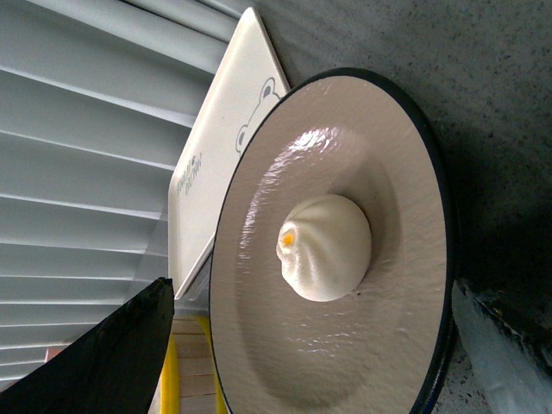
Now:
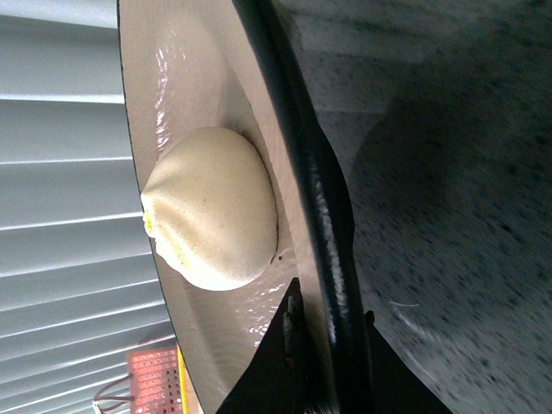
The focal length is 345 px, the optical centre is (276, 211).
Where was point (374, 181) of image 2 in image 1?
hidden
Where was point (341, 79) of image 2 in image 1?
hidden
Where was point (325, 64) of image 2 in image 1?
hidden
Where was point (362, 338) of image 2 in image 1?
on the gripper
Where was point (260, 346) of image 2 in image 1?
on the gripper
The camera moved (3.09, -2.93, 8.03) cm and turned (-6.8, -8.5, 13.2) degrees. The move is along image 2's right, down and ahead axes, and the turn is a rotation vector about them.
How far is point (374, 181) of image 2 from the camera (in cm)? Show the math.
Match in image 1: hidden, so can't triangulate
Depth ≈ 15.0 cm
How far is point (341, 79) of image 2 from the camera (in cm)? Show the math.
Match in image 1: hidden, so can't triangulate
Depth ≈ 16.4 cm
